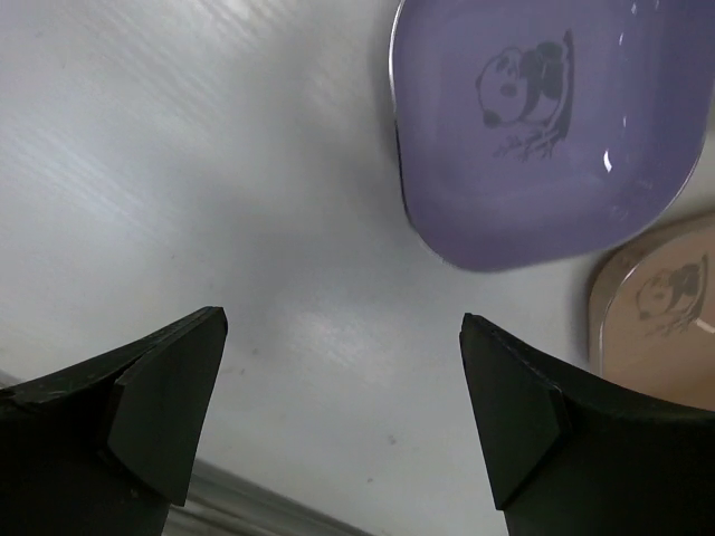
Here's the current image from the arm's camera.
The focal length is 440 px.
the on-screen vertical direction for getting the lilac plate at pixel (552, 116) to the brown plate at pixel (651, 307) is down
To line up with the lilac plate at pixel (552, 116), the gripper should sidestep right.
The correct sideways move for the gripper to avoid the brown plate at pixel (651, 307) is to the left.
